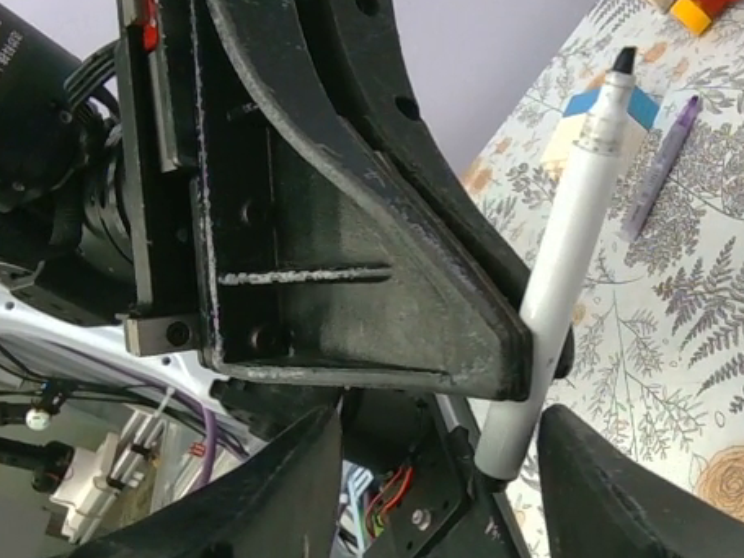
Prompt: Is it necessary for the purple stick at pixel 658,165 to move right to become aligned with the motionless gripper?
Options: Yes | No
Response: No

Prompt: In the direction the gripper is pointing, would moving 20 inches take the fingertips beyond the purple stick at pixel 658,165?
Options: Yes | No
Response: Yes

